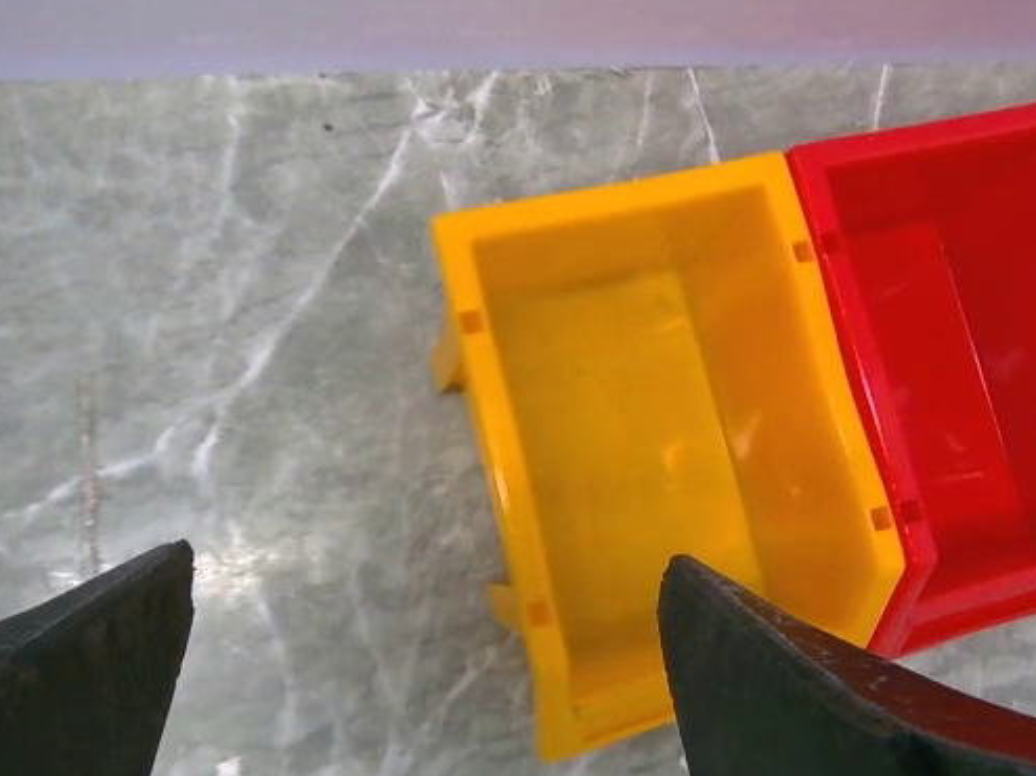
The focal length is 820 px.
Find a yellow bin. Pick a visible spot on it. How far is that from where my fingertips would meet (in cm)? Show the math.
Where the fingertips would meet: at (423, 566), depth ≈ 14.9 cm
Yellow bin: at (638, 338), depth ≈ 33.3 cm
Forward = object depth − fingertip depth = 33.3 − 14.9 = 18.4 cm
Right of the fingertips ≈ 8.0 cm
Down from the fingertips ≈ -7.0 cm
Straight-line distance = √(forward² + right² + down²) = √(18.4² + 8.0² + (-7.0)²) = 21.2 cm
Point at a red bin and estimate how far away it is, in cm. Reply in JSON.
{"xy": [969, 233], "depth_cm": 33.8}
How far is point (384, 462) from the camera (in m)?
0.317
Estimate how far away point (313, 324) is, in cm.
32.0
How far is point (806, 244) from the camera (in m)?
0.263
